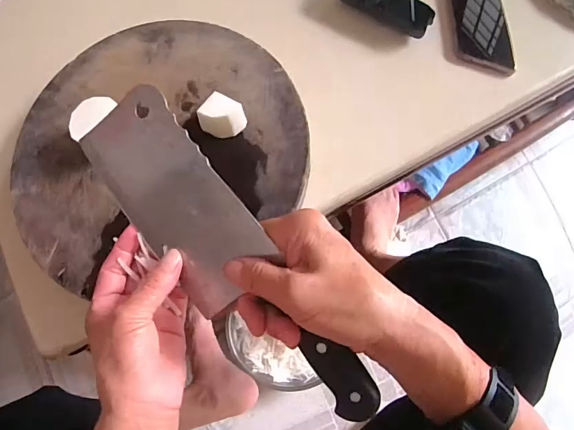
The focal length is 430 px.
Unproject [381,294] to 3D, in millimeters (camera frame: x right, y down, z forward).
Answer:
(55, 42, 235)

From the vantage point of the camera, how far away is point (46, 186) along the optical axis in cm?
38.7

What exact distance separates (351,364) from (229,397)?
1.371 feet

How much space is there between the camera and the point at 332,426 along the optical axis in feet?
2.577

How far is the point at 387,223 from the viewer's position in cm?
71.8

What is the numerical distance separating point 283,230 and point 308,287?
1.68 inches

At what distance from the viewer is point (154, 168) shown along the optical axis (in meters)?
0.285

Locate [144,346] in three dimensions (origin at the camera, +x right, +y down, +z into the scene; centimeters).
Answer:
(-8.9, 8.3, 25.0)

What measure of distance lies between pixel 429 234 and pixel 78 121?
0.735 metres

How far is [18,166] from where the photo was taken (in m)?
0.396

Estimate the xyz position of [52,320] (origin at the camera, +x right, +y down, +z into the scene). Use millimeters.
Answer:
(-254, 112, 406)

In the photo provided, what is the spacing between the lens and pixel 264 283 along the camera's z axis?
247mm

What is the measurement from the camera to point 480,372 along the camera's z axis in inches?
9.51

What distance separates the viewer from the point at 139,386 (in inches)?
9.27

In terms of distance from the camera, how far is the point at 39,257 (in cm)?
36.4
